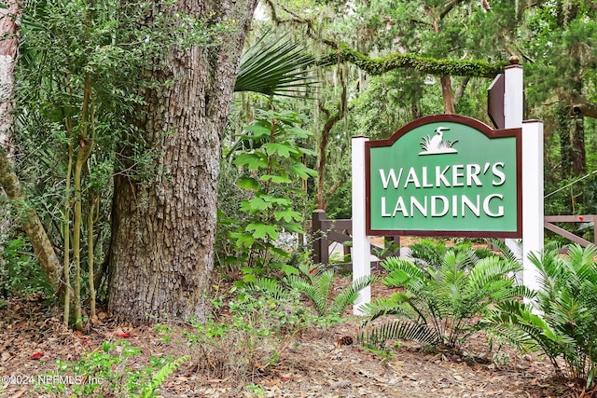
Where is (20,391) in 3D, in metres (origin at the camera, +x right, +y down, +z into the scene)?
(-1.56, 1.09, 3.11)

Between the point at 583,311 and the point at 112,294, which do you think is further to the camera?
the point at 112,294

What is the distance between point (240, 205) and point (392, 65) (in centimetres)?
675

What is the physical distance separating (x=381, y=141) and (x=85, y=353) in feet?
11.9

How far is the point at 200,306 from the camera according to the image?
15.5ft

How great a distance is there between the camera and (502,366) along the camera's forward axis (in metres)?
4.06

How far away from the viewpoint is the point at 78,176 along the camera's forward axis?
4.00 m

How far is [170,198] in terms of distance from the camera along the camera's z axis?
4.47 meters

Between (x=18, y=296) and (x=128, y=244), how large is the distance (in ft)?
4.30

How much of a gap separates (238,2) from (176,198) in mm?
1848

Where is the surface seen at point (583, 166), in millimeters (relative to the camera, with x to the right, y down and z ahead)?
(8275, -948, 16078)

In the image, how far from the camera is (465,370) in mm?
3920

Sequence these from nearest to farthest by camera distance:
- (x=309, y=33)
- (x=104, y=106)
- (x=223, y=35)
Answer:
(x=104, y=106) < (x=223, y=35) < (x=309, y=33)

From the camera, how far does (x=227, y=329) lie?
144 inches

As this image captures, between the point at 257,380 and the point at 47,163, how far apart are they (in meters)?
2.35

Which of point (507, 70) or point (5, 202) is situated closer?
point (5, 202)

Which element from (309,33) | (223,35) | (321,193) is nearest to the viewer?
(223,35)

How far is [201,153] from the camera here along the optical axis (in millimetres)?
4590

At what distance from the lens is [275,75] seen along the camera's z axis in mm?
5461

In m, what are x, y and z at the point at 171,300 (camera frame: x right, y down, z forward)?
(-1.05, 0.84, 4.55)

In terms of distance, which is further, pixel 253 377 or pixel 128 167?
pixel 128 167

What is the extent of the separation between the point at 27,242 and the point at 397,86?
11578 mm

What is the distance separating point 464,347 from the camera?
439 centimetres
